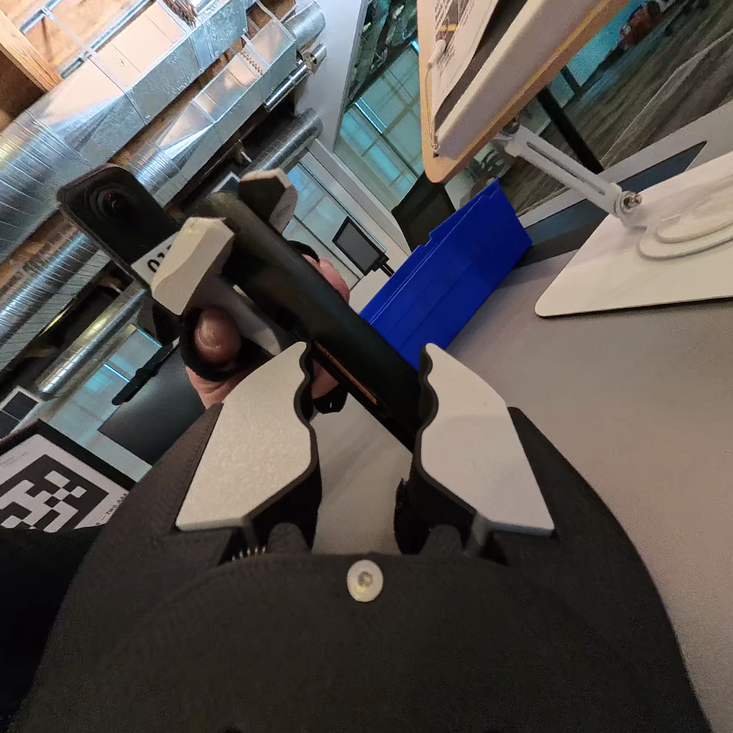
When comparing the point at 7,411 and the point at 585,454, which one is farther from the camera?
the point at 7,411

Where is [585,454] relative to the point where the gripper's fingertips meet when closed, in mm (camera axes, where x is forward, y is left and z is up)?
(25, -121, -57)

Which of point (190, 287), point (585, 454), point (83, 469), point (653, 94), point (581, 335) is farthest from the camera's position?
point (653, 94)

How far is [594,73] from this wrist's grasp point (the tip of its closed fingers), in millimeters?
7094

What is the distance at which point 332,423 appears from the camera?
23.72 inches

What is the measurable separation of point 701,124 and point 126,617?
0.54 metres

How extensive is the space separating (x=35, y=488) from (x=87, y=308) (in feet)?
15.88

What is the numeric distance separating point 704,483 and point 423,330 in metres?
0.30

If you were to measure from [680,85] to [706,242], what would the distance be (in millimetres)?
3910

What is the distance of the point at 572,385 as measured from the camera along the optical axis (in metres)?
0.21

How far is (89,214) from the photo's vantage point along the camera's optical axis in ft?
0.59

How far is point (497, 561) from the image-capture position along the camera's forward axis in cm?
5.9

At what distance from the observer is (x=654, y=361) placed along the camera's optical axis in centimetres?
17.5

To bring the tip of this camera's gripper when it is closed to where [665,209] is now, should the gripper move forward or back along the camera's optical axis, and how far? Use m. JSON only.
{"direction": "forward", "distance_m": 0.104}

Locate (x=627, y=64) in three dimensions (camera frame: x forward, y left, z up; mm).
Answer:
(3984, -3380, 3909)

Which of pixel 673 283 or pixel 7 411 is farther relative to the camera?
pixel 7 411

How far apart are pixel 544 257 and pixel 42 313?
404.5cm

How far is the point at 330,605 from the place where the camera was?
0.05m

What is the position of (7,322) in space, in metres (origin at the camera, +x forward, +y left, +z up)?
(2.639, 3.078, 0.375)

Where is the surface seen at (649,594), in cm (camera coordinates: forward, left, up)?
(5.2, -4.8, -3.9)

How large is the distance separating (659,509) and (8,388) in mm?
6062

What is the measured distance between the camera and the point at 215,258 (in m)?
0.10

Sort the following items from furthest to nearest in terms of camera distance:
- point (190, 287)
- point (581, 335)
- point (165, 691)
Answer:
point (581, 335)
point (190, 287)
point (165, 691)

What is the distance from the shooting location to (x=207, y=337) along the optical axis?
0.14 metres

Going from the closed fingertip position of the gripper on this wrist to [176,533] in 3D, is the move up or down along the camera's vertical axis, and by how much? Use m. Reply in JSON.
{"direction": "down", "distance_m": 0.041}

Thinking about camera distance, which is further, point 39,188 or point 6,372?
point 6,372

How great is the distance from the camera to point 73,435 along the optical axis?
4579 mm
